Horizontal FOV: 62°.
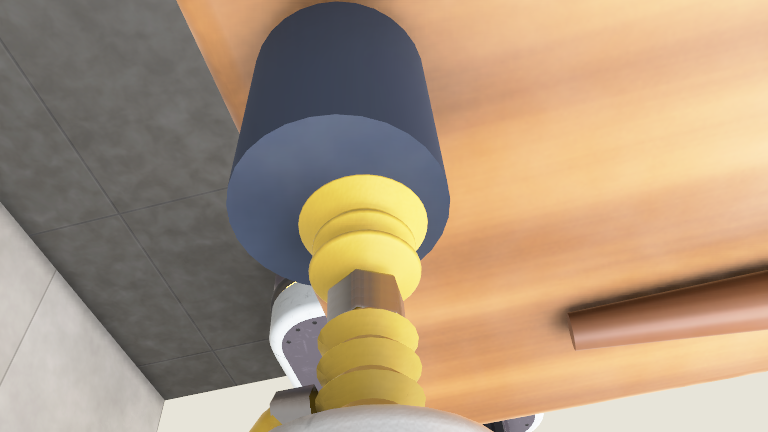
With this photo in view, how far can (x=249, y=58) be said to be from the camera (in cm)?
16.8

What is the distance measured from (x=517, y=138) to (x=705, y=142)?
0.06 meters

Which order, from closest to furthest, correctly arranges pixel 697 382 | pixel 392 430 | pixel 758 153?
pixel 392 430 → pixel 758 153 → pixel 697 382

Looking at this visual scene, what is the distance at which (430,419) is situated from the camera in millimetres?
70

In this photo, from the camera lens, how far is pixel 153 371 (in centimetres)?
159.4

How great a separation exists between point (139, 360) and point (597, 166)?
156.4 cm

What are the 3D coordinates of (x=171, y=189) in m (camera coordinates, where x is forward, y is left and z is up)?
(1.240, 0.413, 0.051)

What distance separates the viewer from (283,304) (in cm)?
115.7

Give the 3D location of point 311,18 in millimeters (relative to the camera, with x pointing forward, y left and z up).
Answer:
(140, 16, 43)

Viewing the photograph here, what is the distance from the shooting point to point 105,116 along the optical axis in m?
1.13

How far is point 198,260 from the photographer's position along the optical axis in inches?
53.65

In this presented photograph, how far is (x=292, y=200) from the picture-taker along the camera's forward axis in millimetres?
119

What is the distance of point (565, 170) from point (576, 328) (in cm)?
6.5

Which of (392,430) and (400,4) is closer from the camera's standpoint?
(392,430)

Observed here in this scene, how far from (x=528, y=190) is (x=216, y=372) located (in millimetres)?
1537

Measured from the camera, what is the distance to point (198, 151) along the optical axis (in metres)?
1.19

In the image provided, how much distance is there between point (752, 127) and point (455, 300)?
11.0cm

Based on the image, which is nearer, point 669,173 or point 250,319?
point 669,173

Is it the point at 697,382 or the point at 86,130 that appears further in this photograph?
the point at 86,130

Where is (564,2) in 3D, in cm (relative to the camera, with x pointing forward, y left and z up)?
(16.3, -4.6, 5.4)

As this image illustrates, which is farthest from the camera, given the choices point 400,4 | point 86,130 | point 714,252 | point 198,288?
point 198,288

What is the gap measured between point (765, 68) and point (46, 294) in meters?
1.40

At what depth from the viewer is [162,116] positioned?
3.731ft
